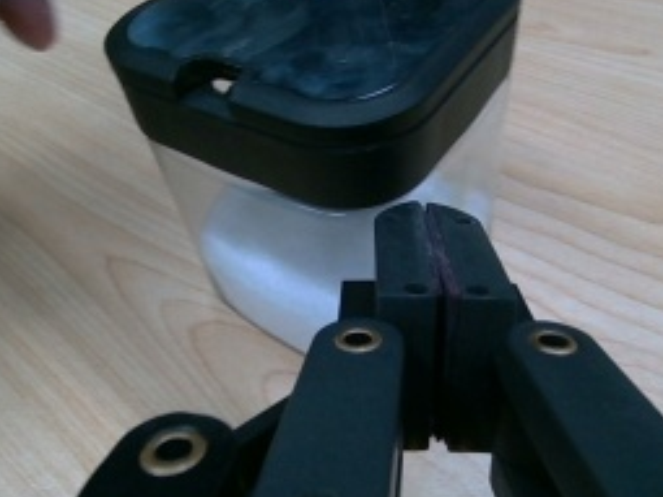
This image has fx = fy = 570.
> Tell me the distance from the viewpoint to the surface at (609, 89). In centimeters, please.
23.1
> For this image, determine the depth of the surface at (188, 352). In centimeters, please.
16.9
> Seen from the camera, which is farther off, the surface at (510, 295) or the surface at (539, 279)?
surface at (539, 279)
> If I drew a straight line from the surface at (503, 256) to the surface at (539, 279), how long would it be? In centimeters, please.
1.4
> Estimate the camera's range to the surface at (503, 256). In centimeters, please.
17.8
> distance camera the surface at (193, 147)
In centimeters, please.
11.7
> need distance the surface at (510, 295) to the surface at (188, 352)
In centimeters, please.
11.6
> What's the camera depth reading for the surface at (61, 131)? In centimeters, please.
25.5
